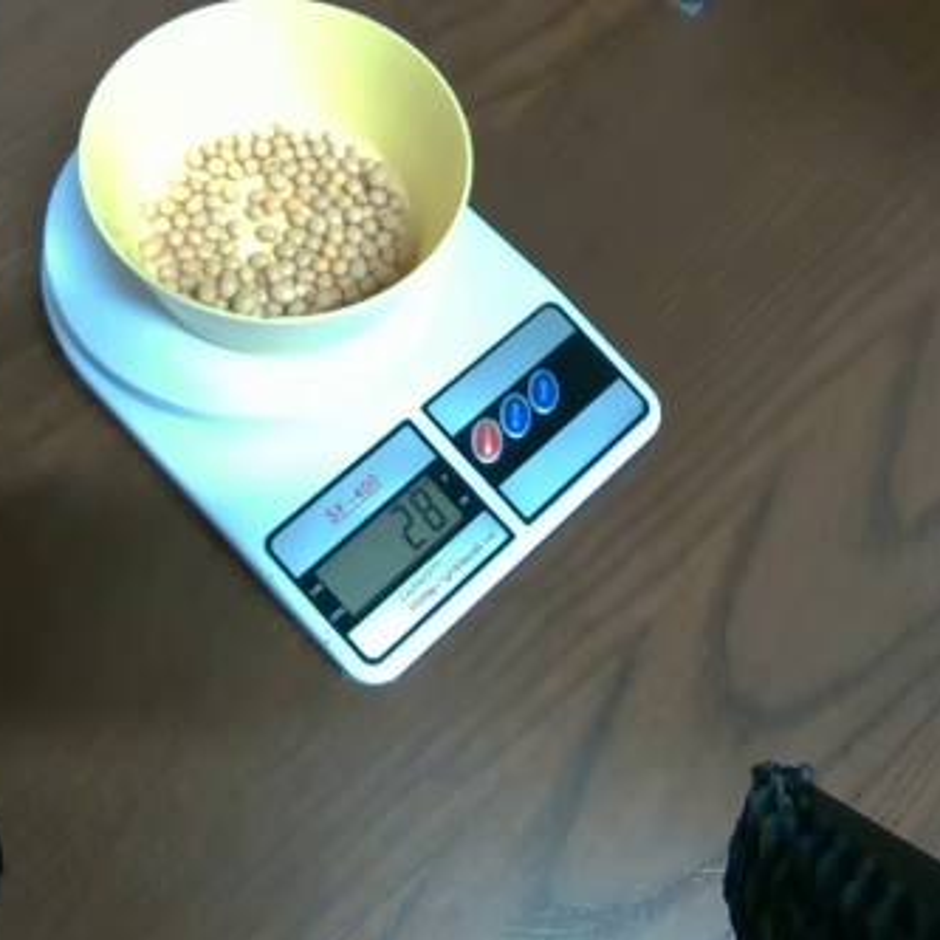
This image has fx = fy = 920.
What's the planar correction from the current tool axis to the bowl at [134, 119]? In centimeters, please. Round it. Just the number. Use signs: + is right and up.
-8, +5
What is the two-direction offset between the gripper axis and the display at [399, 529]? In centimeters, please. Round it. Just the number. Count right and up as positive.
+1, -7
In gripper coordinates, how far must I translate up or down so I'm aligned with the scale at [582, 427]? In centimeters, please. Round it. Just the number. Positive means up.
-5
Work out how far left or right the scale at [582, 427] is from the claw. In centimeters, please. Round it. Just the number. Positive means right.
+8
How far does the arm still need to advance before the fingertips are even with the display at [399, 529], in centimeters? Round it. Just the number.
21
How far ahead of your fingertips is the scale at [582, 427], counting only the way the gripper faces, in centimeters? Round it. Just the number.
24
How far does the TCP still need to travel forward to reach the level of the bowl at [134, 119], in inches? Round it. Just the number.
10
